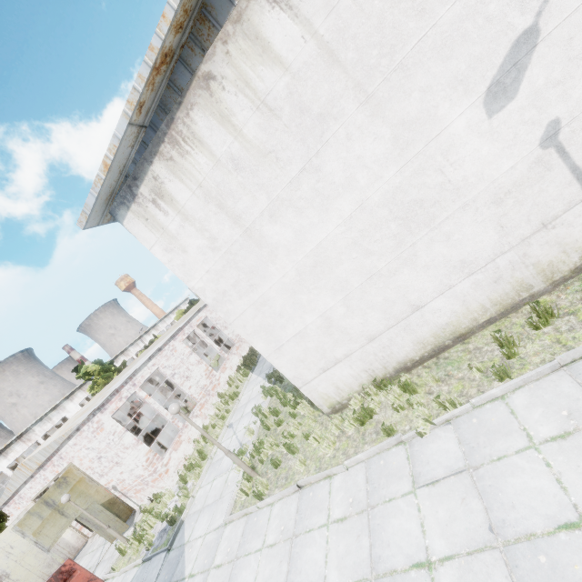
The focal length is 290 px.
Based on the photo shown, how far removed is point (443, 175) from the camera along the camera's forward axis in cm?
552

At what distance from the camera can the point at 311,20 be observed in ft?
16.3

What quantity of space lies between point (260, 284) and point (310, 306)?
134 cm

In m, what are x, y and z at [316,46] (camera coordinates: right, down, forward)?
(0.45, -4.28, 5.10)

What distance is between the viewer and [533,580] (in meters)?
3.26

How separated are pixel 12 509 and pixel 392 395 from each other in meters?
24.0

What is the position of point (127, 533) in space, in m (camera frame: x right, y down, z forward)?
(-7.49, 11.13, 13.36)

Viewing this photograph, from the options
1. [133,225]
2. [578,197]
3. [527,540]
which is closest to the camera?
[527,540]

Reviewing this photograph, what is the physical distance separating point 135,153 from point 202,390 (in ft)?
48.2

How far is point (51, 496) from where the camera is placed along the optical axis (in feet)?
42.8

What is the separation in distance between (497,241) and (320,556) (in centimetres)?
691

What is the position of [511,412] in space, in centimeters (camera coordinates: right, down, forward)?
(362, 199, 477)

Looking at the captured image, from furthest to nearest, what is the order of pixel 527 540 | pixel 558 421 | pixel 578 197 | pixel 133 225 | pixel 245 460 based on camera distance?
1. pixel 245 460
2. pixel 133 225
3. pixel 578 197
4. pixel 558 421
5. pixel 527 540

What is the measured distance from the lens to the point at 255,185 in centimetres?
622

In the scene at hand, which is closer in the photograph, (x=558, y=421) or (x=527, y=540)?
(x=527, y=540)

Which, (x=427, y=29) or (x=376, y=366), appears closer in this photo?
(x=427, y=29)

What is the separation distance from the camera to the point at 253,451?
9852 millimetres

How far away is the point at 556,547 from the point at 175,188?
833 centimetres

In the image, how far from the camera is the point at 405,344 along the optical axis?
7.04m

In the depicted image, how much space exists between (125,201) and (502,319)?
9.01 m

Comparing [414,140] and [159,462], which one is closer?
[414,140]

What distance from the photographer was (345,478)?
6320mm

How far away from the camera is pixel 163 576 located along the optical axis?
28.4 ft
